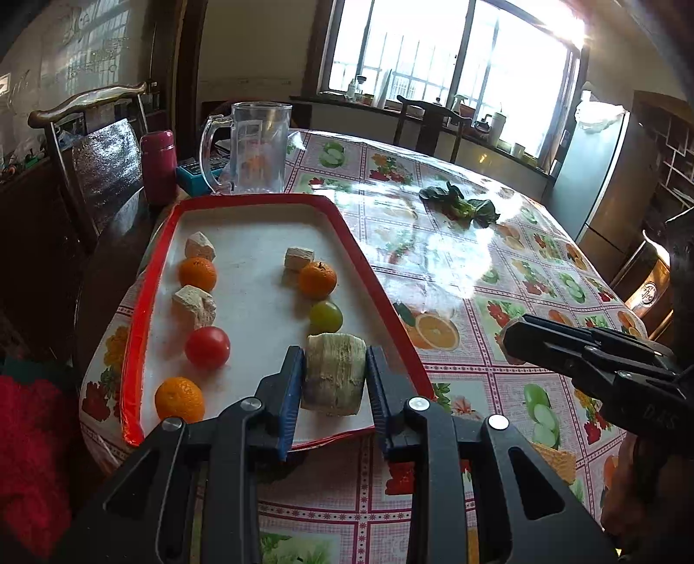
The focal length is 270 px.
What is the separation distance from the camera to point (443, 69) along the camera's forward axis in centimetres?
126.3

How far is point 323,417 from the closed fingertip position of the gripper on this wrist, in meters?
0.069

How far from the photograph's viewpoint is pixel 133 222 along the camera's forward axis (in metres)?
0.360

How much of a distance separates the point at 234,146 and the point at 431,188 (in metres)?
0.381

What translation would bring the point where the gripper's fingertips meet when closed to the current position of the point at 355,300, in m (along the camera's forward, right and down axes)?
(0.129, 0.021, -0.020)

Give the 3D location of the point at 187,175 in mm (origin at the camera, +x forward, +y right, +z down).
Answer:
(361, -237, -177)

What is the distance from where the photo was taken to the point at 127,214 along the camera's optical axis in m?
0.374

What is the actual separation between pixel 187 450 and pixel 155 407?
0.122 meters

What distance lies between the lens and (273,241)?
1.007 feet

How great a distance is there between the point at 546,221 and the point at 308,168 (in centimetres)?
62.5

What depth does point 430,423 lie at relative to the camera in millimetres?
69

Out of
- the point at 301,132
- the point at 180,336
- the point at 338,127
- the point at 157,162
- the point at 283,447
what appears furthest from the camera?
the point at 338,127

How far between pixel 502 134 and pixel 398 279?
1881 millimetres

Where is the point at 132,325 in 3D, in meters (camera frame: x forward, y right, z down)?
(0.155, -0.149, 0.030)

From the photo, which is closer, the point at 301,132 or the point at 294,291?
the point at 294,291

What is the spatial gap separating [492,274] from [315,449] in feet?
1.098

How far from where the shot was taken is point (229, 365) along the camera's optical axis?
18.5cm

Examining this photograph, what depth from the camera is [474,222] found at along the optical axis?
0.463 metres

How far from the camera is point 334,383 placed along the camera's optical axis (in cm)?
10.3

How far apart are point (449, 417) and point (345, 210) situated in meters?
0.366

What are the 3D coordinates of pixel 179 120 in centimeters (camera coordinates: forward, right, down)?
(131.0, -101.8, -108.4)

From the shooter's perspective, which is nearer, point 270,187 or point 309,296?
point 309,296

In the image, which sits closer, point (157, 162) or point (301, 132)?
point (157, 162)

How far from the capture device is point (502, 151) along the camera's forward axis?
138.9 centimetres

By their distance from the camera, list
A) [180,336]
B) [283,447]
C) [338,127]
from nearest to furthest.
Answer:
1. [283,447]
2. [180,336]
3. [338,127]

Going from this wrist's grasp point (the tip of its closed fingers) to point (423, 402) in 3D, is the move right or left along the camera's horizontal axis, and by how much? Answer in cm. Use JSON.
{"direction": "right", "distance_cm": 3.0}

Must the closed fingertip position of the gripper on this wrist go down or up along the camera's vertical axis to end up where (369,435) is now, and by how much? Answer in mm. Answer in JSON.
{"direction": "down", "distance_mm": 71}
